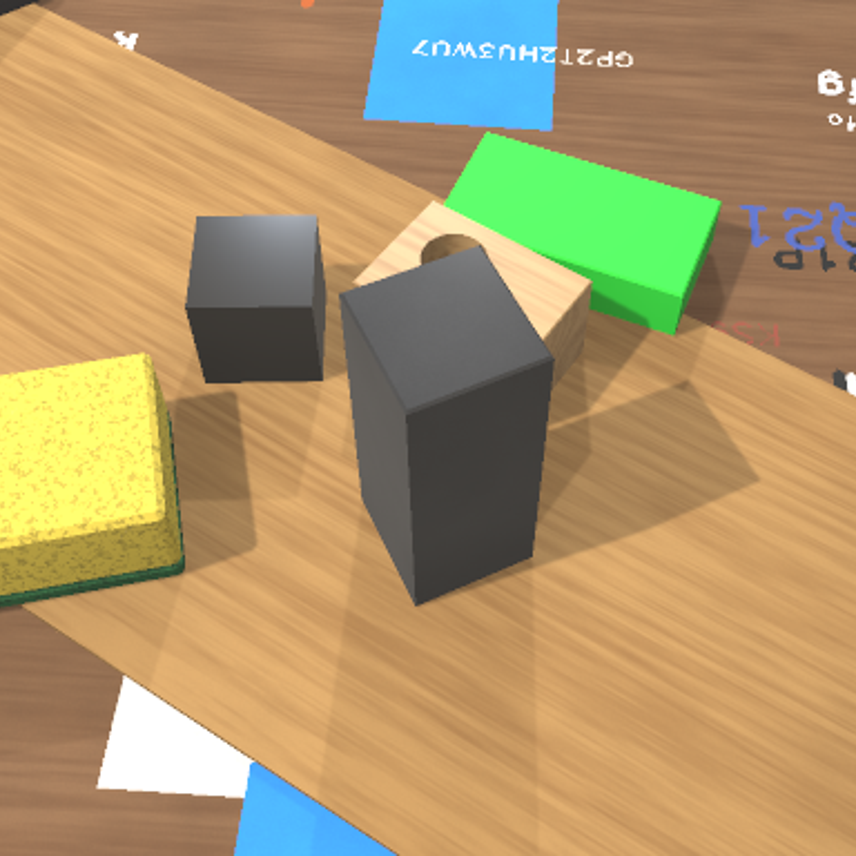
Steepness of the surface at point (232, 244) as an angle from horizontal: 0 degrees
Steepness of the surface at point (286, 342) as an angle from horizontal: 90 degrees
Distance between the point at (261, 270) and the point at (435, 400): 12.5 cm
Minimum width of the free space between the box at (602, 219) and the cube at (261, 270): 4.1 cm
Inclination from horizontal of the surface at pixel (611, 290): 90 degrees
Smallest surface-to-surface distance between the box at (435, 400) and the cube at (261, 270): 4.8 cm
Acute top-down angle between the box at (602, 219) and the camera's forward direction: 65 degrees
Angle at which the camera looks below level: 55 degrees
